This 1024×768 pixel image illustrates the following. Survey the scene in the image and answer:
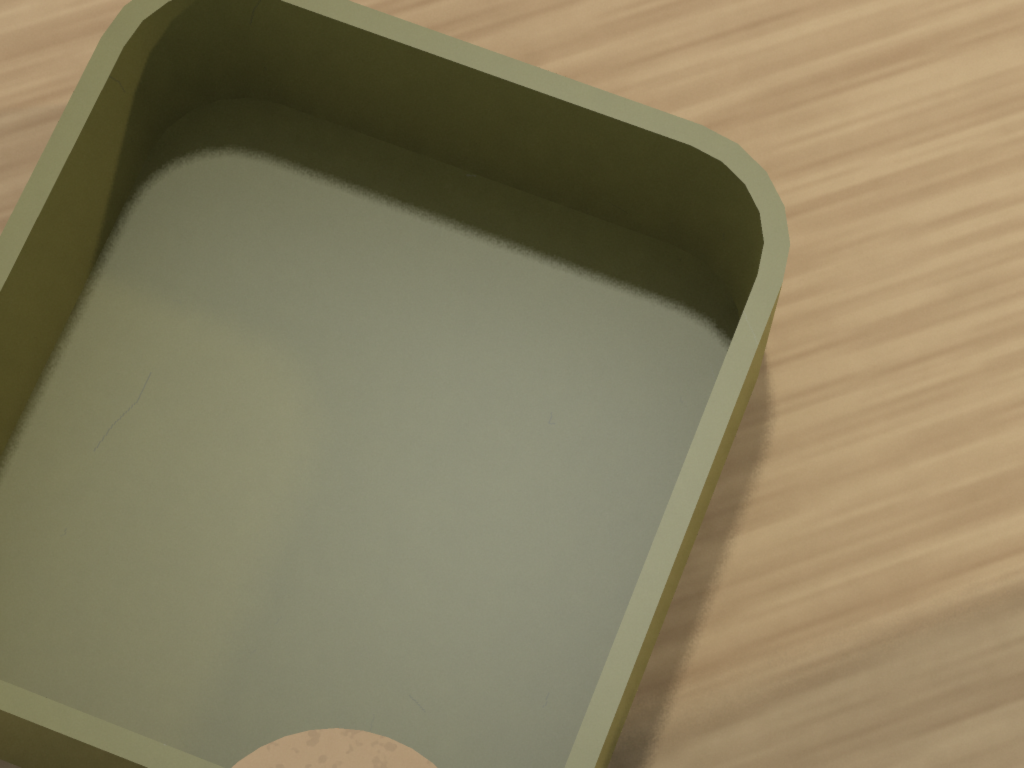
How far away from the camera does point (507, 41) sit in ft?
2.10

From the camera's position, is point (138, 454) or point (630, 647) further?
point (138, 454)

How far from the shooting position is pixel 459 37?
0.64m

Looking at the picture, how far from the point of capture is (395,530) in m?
0.59

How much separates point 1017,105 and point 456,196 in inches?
5.22

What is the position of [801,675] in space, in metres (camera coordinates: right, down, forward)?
(0.062, 0.062, 0.586)

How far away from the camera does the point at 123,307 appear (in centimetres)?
61.2

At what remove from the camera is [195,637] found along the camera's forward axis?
58.4 cm

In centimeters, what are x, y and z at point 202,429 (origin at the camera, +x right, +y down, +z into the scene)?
(-6.8, 1.0, 60.1)

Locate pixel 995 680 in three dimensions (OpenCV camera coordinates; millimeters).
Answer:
(103, 63, 586)

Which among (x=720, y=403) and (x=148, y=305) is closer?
(x=720, y=403)

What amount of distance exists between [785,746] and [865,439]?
7.2cm

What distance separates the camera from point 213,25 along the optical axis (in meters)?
0.60

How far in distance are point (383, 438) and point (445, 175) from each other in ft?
0.21

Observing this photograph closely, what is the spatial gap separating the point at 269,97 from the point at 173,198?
3.3 centimetres

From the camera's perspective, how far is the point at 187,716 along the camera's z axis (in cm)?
57.7

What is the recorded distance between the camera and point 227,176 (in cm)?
62.4

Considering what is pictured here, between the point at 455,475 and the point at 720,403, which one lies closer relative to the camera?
the point at 720,403

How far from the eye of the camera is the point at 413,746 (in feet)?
1.89

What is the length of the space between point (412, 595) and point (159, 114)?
12.5 cm

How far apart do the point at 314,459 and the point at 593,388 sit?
0.06m
